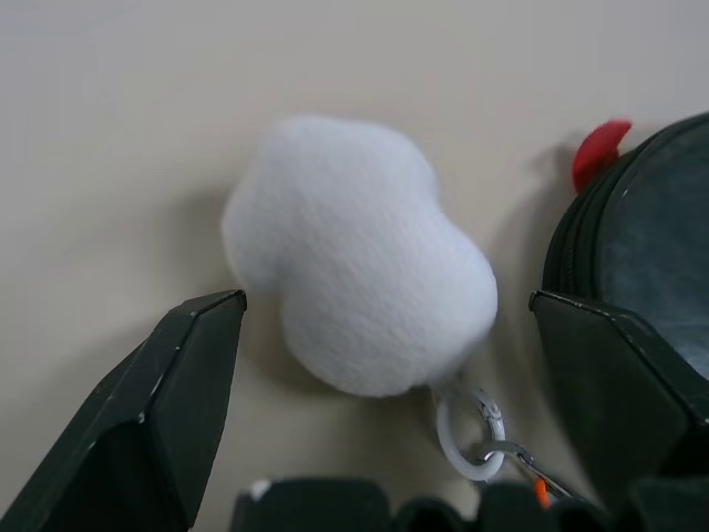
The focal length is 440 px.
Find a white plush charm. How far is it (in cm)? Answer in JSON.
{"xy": [336, 226], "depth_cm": 8.6}
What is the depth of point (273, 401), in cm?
10.2
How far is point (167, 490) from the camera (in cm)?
6.2
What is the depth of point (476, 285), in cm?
9.1
